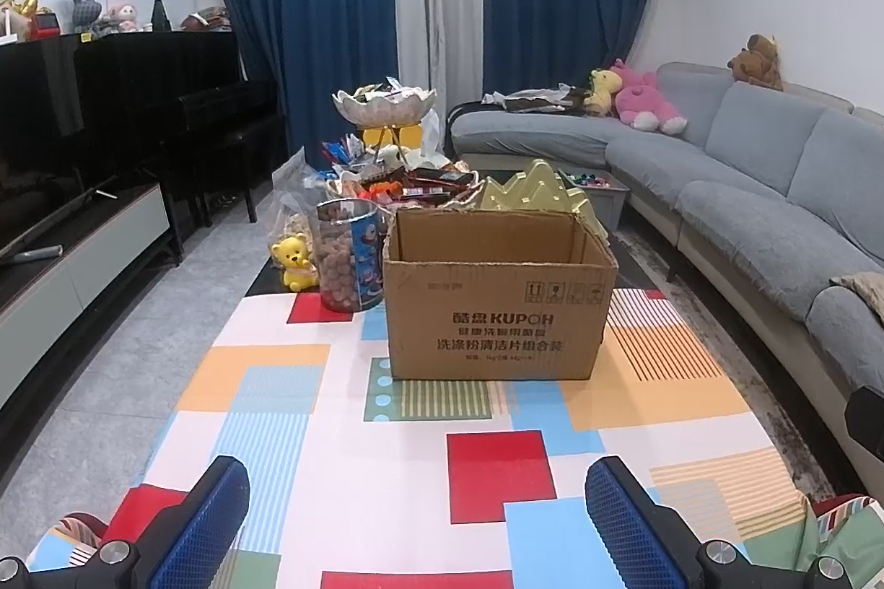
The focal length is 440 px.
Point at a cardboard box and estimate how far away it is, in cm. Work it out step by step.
Pixel: (488, 294)
Edge pixels: (384, 294), (610, 294)
Size in pixels = 610 - 384 = 226 px
True size: about 22.8 cm
Depth = focal length * true size / size in pixels = 440 * 22.8 / 226 = 44.4 cm
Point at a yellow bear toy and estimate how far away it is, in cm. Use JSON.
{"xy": [291, 252], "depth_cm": 65.4}
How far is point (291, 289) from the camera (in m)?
0.688
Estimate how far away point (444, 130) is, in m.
2.528
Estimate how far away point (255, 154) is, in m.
2.094
